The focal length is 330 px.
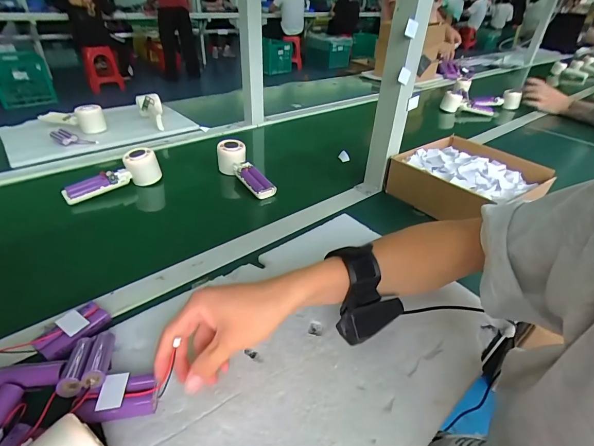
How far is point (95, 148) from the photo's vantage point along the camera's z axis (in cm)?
74.2

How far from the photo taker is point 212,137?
845 millimetres

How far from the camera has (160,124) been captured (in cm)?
81.0

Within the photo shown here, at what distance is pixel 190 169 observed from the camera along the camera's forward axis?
705mm

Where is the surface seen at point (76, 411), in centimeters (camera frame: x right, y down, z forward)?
(-18.3, 15.6, 27.6)

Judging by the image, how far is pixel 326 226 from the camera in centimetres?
52.5

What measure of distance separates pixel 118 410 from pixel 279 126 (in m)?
0.835

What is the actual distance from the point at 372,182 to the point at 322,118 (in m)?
0.484

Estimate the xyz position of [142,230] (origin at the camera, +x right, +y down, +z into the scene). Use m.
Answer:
(-0.307, 0.015, 0.662)

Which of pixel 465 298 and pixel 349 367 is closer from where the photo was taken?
pixel 349 367

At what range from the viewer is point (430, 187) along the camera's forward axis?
548 mm

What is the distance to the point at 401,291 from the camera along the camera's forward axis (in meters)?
0.362

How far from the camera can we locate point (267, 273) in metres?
0.447

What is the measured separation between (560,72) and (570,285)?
7.196 feet

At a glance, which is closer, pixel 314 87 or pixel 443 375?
pixel 443 375

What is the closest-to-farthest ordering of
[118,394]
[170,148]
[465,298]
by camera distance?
[118,394]
[465,298]
[170,148]

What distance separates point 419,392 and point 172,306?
10.96 inches

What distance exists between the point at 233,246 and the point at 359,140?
62.4 centimetres

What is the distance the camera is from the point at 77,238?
23.23 inches

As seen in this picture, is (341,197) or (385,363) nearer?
(385,363)

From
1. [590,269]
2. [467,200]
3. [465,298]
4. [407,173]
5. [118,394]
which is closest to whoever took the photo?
[590,269]

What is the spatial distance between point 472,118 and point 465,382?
1045 millimetres

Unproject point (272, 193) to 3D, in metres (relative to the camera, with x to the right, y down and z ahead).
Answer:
(-0.045, -0.055, 0.618)
